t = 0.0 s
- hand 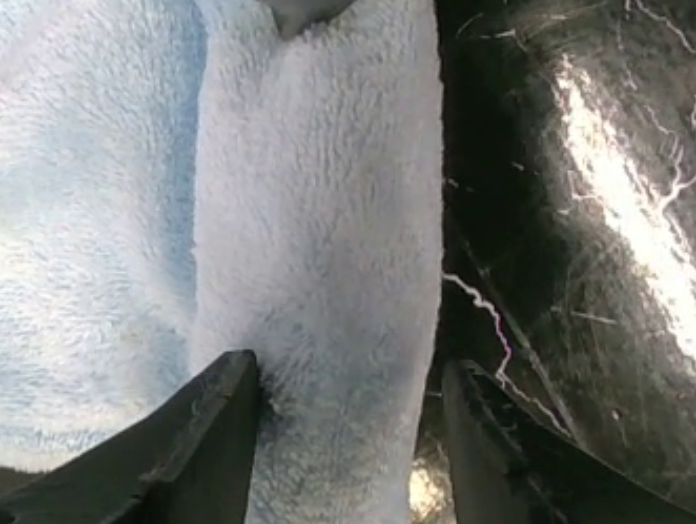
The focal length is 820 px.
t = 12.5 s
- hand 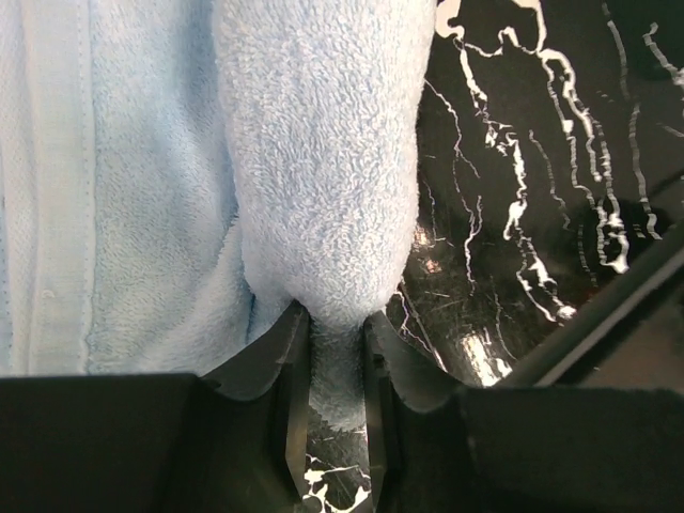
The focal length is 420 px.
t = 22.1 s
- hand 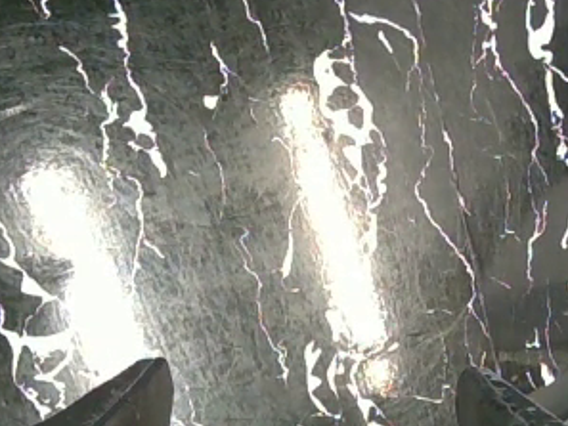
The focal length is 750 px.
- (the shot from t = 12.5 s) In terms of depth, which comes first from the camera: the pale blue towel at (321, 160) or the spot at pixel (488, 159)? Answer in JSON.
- {"value": "pale blue towel at (321, 160)"}
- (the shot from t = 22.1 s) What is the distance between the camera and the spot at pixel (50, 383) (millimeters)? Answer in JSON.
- {"value_mm": 275}
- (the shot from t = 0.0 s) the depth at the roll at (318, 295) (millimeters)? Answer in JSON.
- {"value_mm": 149}
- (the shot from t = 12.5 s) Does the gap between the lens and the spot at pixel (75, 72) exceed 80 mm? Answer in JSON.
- {"value": true}
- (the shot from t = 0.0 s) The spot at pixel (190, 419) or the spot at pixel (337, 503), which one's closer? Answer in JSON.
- {"value": "spot at pixel (190, 419)"}
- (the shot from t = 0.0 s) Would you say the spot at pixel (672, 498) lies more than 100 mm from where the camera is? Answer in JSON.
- {"value": true}
